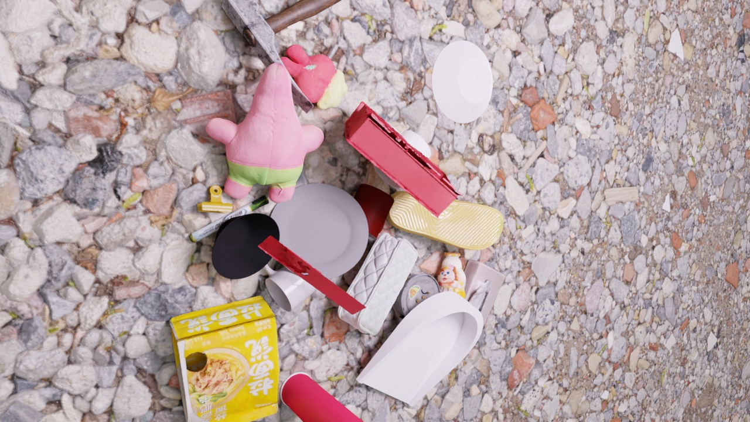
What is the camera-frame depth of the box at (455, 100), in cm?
97.1
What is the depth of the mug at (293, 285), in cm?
96.6
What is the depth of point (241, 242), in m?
0.873
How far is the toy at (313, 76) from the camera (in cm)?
94.8
